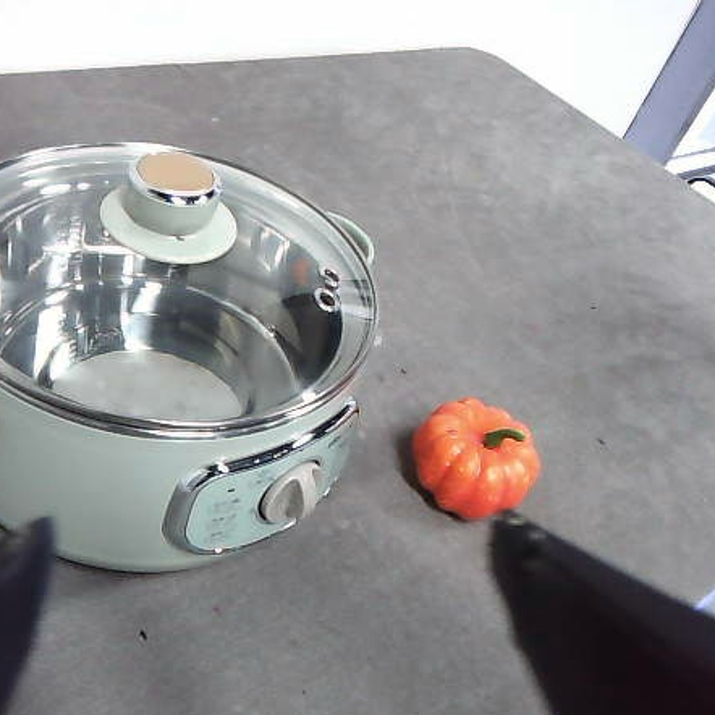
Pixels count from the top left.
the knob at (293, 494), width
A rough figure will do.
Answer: 0.04m
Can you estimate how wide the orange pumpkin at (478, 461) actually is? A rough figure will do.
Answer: 0.08m
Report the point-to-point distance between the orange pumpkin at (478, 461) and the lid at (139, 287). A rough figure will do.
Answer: 0.25m
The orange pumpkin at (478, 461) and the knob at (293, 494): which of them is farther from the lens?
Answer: the orange pumpkin
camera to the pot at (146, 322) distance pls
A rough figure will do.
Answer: 0.52m
